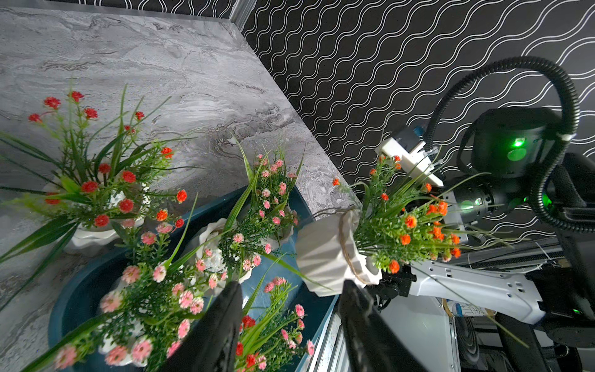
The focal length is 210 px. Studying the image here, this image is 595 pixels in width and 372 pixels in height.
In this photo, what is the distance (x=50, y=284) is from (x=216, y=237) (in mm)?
182

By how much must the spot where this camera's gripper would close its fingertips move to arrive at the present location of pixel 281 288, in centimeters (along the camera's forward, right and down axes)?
(11.9, -1.2, 5.7)

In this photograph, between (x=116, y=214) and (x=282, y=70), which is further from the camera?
(x=282, y=70)

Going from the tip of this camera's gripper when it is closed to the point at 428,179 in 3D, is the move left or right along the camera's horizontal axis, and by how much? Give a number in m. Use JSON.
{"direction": "right", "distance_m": 0.181}

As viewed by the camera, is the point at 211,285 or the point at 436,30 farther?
the point at 436,30

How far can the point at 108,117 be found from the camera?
1.049 ft

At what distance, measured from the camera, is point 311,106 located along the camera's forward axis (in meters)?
0.706

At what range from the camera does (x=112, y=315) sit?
0.145 metres

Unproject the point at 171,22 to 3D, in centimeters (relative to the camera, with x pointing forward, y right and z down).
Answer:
(48.8, -28.6, -34.1)

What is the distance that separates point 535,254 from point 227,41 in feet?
3.240

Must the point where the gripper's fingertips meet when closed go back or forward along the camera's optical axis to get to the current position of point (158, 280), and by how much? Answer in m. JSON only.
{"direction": "forward", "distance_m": 0.048}

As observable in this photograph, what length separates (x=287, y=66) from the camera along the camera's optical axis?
27.23 inches

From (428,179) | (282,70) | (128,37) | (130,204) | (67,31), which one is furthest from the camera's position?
(282,70)

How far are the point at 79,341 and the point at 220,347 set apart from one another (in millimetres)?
177

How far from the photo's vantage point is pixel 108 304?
0.126 meters

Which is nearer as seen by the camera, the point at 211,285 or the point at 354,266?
the point at 211,285

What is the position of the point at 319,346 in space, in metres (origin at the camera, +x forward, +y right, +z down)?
(0.401, 0.050, 0.306)

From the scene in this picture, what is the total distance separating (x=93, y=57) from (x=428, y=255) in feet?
1.823

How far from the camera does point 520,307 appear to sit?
1.130 ft

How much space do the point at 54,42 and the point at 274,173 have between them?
1.263 ft

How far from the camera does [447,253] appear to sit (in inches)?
8.69

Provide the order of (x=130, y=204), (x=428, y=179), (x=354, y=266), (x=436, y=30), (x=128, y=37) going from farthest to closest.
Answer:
(x=436, y=30), (x=128, y=37), (x=428, y=179), (x=354, y=266), (x=130, y=204)

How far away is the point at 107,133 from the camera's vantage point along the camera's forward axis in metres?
0.311

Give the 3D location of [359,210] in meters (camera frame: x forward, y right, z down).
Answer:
(0.253, 0.080, 0.038)

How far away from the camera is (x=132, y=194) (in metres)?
0.192

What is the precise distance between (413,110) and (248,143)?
442mm

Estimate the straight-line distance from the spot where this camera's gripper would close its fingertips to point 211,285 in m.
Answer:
0.108
